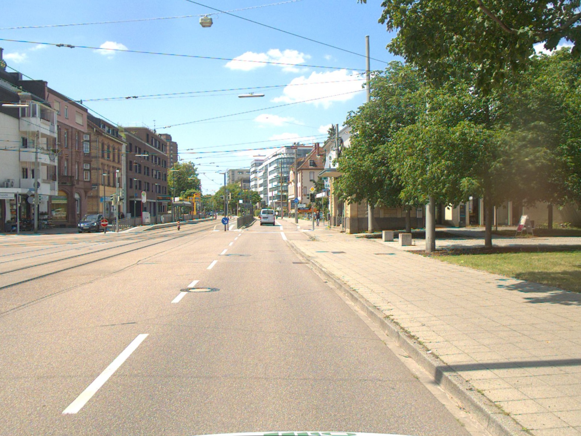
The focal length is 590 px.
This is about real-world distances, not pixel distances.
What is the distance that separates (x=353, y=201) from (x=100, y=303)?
25.4 m

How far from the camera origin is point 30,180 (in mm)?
55162

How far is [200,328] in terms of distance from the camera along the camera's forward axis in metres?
7.81

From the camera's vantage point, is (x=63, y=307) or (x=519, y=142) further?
(x=519, y=142)

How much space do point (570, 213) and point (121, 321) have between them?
39462mm

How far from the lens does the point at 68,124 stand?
68845mm

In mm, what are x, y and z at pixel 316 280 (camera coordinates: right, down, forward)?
(621, 1419, 13966)

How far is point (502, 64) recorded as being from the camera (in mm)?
11947

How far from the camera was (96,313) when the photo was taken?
915 centimetres

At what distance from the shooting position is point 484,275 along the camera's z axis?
12658 mm

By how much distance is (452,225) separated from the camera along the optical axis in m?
40.8

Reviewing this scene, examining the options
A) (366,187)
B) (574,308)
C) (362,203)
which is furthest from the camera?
(362,203)

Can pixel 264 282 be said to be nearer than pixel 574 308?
No

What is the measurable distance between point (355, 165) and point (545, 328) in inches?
1016

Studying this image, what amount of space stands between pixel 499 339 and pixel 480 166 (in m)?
14.7

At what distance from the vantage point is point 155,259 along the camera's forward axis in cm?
2040

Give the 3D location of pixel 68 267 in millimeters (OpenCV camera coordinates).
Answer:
(-6799, 1441, 17827)

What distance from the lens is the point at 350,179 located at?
32.4 meters

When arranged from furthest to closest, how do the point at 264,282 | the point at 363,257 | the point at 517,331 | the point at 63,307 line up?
the point at 363,257 → the point at 264,282 → the point at 63,307 → the point at 517,331

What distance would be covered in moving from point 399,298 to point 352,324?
1823 millimetres

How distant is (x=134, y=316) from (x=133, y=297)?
2.11 metres

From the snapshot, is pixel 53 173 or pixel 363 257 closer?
pixel 363 257

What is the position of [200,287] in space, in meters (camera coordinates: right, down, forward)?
(-1.90, 1.40, 12.37)
